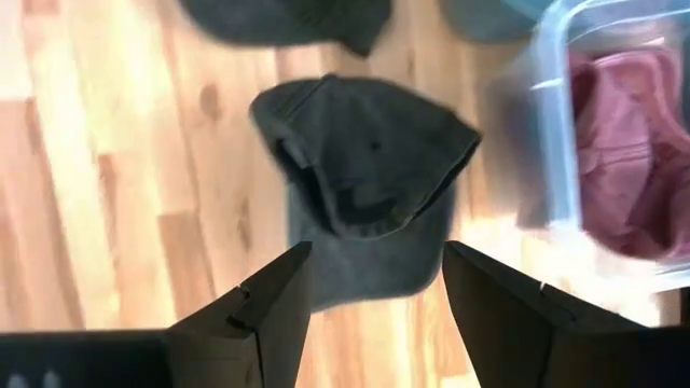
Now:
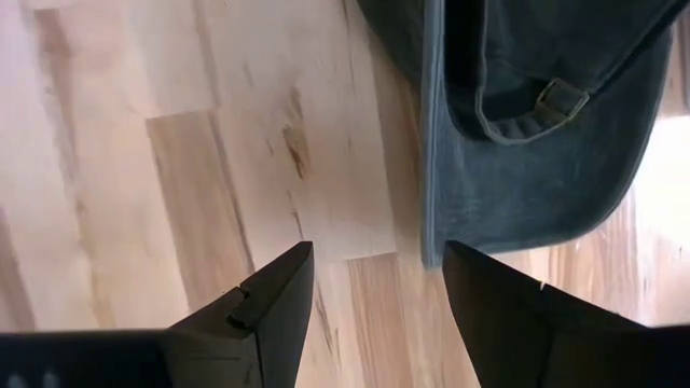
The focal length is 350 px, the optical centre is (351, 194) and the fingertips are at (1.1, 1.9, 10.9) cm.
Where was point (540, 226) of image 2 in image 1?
[395, 287]
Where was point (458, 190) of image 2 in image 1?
[334, 265]
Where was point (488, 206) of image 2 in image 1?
[360, 274]
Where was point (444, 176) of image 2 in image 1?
[323, 260]
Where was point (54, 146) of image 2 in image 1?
[104, 229]
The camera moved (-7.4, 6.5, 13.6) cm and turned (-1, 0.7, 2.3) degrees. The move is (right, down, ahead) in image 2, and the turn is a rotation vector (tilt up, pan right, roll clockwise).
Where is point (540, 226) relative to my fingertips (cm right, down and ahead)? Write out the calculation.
In image 1: (395, 287)
Lens distortion: small
Corrected for the turn = (395, 287) rotated by (1, -0.7, -2.3) degrees = (394, 279)
Parallax in x = 394 - 540 = -146 px
Pixels from centre = 394 - 351 = 43 px
Depth = (focal length × move right - pixels from centre × move ahead) / parallax = (350 × (-7.4) - 43 × 13.6) / (-146) = (-2590 - 584.8) / (-146) = -3174.8 / (-146) = 21.7 cm
Right of the camera = (x - centre x) × depth / focal length = (540 - 351) × 21.7 / 350 = 11.7 cm
Down from the camera = (y - centre y) × depth / focal length = (226 - 194) × 21.7 / 350 = 2.0 cm
From the fingertips = (right, down, depth) - fingertips = (11.7, 2.0, 21.7) - (1.1, 1.9, 10.9) = (10.6, 0.1, 10.8) cm
Between the fingers? no
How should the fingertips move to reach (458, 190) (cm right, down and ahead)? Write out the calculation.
In image 1: (334, 265)
Lens distortion: small
Corrected for the turn = (334, 265) rotated by (1, -0.7, -2.3) degrees = (333, 259)
Parallax in x = 333 - 458 = -125 px
Pixels from centre = 333 - 351 = -18 px
Depth = (focal length × move right - pixels from centre × move ahead) / parallax = (350 × (-7.4) - (-18) × 13.6) / (-125) = (-2590 - (-244.8)) / (-125) = -2345.2 / (-125) = 18.8 cm
Right of the camera = (x - centre x) × depth / focal length = (458 - 351) × 18.8 / 350 = 5.7 cm
Down from the camera = (y - centre y) × depth / focal length = (190 - 194) × 18.8 / 350 = -0.2 cm
From the fingertips = (right, down, depth) - fingertips = (5.7, -0.2, 18.8) - (1.1, 1.9, 10.9) = (4.6, -2.1, 7.9) cm
Between the fingers? no
